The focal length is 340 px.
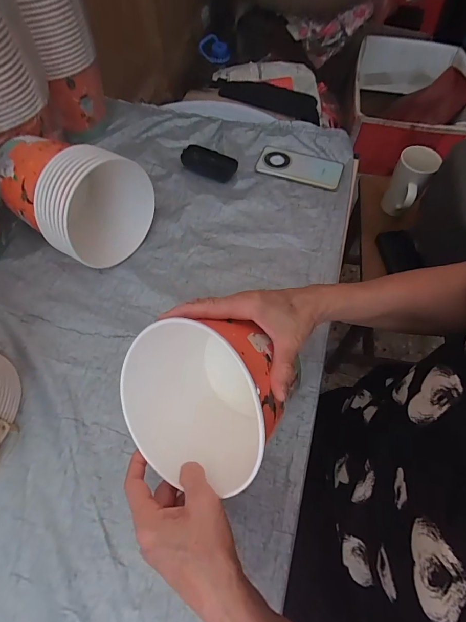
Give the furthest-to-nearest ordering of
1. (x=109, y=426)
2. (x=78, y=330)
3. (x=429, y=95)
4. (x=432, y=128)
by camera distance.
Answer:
(x=429, y=95), (x=432, y=128), (x=78, y=330), (x=109, y=426)

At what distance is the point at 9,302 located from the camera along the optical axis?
0.505 metres

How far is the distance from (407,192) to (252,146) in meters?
0.366

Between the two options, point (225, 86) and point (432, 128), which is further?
point (432, 128)

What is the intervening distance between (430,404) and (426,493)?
2.60 inches

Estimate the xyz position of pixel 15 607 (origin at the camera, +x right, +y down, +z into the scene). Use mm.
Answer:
(-220, 299, 350)

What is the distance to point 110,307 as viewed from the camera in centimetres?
50.9

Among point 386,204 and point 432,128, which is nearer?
point 386,204

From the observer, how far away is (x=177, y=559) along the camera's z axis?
27.0 cm

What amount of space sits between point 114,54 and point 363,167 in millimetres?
890

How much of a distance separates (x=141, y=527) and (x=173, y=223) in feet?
1.475

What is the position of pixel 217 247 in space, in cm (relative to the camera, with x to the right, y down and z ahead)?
(-2.6, -10.8, 56.8)

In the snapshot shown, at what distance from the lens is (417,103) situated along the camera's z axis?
1.231 metres

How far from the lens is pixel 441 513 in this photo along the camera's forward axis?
230 mm

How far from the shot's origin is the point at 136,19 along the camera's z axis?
892 millimetres

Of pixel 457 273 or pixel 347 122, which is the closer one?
pixel 457 273

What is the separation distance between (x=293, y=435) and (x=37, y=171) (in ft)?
1.561

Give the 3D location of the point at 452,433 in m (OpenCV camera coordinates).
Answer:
(0.157, 0.087, 0.247)

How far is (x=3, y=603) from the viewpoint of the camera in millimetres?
351

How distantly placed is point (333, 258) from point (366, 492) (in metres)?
0.346

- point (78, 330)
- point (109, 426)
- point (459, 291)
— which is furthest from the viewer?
point (78, 330)

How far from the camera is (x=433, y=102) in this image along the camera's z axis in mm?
1216

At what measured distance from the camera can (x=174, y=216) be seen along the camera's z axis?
59.8cm
